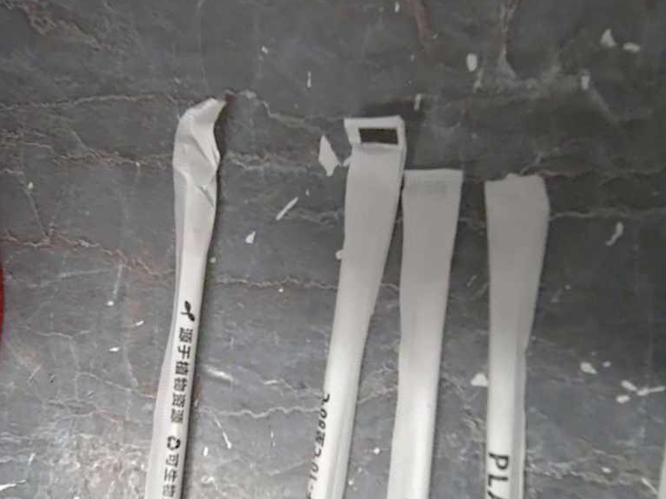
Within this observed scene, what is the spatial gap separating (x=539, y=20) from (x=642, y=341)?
0.260 ft

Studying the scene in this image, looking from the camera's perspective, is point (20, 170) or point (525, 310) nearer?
point (525, 310)

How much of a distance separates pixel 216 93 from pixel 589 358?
12.0 cm

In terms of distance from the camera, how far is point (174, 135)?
0.169 m

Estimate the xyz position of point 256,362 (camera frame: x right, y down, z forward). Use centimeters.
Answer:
(-2.3, 3.1, 16.7)

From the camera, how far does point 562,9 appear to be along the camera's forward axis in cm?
15.2

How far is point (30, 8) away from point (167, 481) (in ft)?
0.448

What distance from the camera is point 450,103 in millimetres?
156

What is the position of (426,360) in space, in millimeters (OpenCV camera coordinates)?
(24, 28, 155)

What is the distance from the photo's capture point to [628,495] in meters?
0.152

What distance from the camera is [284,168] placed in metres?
0.164

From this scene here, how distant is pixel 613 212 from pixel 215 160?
0.342ft

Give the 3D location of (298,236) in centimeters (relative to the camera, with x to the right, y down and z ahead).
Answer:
(-1.0, -0.3, 16.4)

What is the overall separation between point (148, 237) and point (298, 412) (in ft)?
0.212

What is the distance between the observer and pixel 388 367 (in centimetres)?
16.0

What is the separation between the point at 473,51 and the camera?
15.5cm

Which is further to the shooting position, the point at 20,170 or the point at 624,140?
the point at 20,170

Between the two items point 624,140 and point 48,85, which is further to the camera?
point 48,85

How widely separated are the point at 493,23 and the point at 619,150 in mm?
43

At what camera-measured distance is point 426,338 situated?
15.5cm

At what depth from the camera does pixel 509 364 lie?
151mm
